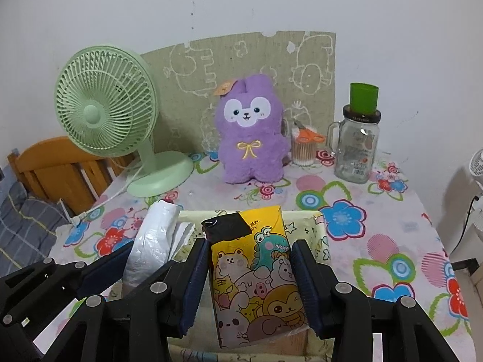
Taking the green desk fan as reference, the purple plush toy appears on the right side in the photo.
the depth move for the green desk fan to reach the purple plush toy, relative to the camera, is farther
